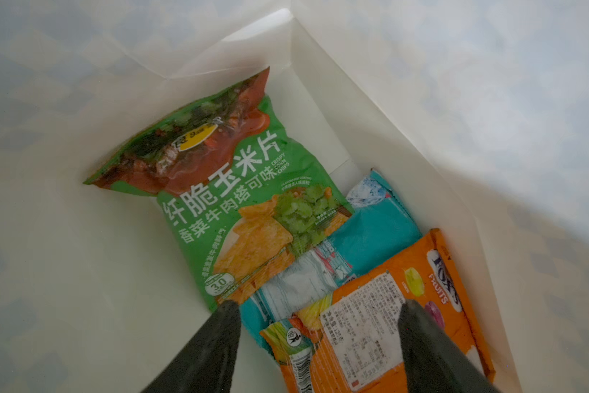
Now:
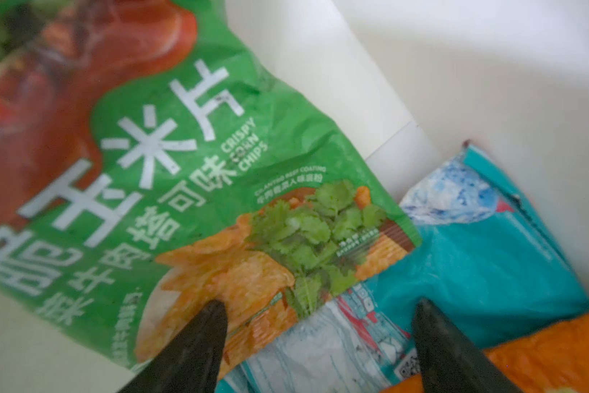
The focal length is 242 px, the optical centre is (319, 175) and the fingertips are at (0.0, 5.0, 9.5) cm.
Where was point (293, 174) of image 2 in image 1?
[296, 179]
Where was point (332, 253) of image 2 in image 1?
[313, 223]
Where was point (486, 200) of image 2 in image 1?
[381, 193]
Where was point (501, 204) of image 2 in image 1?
[386, 194]
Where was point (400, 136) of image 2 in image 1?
[345, 165]
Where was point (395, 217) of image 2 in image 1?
[343, 203]
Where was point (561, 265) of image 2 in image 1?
[409, 220]
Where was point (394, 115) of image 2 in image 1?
[342, 155]
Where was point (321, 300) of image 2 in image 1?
[307, 248]
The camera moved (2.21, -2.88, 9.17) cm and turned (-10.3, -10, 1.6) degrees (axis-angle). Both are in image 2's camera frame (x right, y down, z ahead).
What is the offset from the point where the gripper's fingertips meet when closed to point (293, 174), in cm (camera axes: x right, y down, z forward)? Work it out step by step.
Match in image 1: (296, 179)
Lens distortion: small
Without the rotation = (296, 179) rotated by (10.3, 10, -1.6) degrees = (338, 135)
Disparity in x = 338 - 293 = 45 px
Pixels from centre = 338 - 319 = 19 px
Depth = (focal length * move right - pixels from centre * move ahead) / disparity = (242 * 2.21 - 19 * 9.17) / 45 = (534.82 - 174.23) / 45 = 360.59 / 45 = 8.0 cm
Right of the camera = (x - centre x) * depth / focal length = (293 - 319) * 8.0 / 242 = -0.9 cm
Down from the camera = (y - centre y) * depth / focal length = (174 - 175) * 8.0 / 242 = 0.0 cm
Offset = (right, down, depth) - fingertips = (-0.9, 0.0, 8.0) - (0.0, 5.0, 9.5) = (-0.9, -5.0, -1.5) cm
Is that point where the fingertips would close? no
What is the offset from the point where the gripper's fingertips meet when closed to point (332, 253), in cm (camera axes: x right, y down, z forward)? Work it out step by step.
Match in image 1: (313, 223)
Lens distortion: small
Without the rotation = (313, 223) rotated by (10.3, 10, -1.6) degrees = (356, 179)
Disparity in y = 179 - 253 = -74 px
Pixels from centre = 179 - 175 = 4 px
Depth = (focal length * move down - pixels from centre * move ahead) / disparity = (242 * (-2.88) - 4 * 9.17) / (-74) = (-696.96 - 36.68) / (-74) = -733.64 / (-74) = 9.9 cm
Right of the camera ≈ 0.5 cm
Down from the camera ≈ 3.0 cm
Offset = (right, down, depth) - fingertips = (0.5, 3.0, 9.9) - (0.0, 5.0, 9.5) = (0.5, -2.0, 0.4) cm
Is that point where the fingertips would close? maybe
